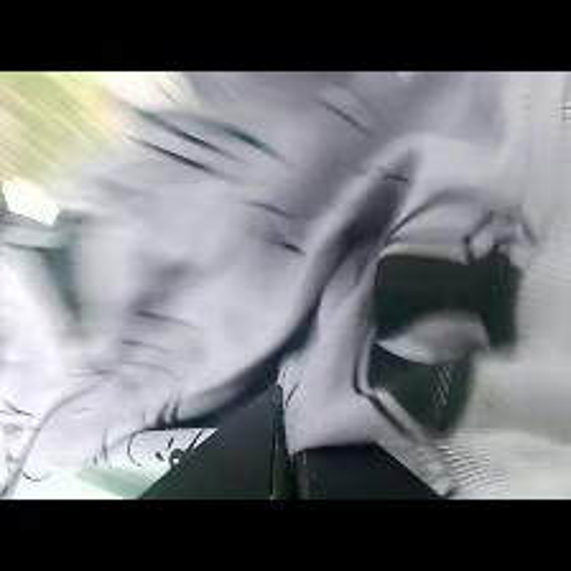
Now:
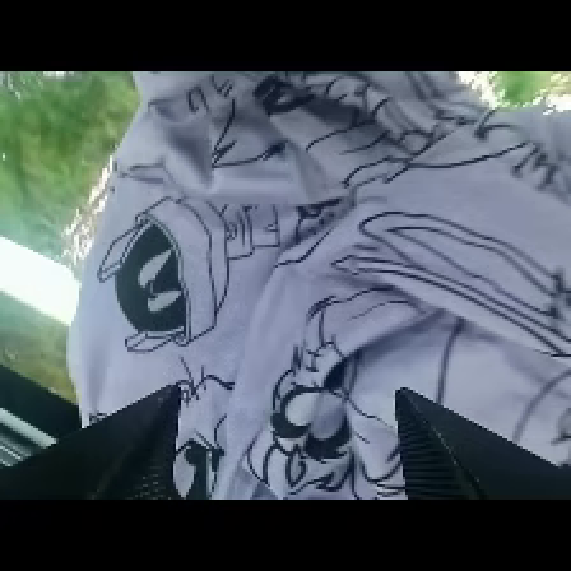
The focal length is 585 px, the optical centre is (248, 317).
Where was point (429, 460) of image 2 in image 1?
on the gripper
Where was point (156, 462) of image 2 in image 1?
on the gripper
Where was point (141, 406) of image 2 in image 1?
on the gripper
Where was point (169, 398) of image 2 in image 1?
on the gripper
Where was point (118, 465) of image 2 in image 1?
on the gripper
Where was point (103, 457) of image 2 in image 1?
on the gripper
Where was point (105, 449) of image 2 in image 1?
on the gripper
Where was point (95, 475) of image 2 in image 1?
on the gripper
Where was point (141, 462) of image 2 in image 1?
on the gripper
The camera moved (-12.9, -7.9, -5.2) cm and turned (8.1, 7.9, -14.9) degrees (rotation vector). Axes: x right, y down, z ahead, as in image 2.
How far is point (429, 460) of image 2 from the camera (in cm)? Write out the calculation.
Match in image 1: it moves with the camera, so can't triangulate
Estimated depth ≈ 14.4 cm
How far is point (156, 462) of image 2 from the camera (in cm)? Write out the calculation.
Match in image 1: it moves with the camera, so can't triangulate
Estimated depth ≈ 14.7 cm
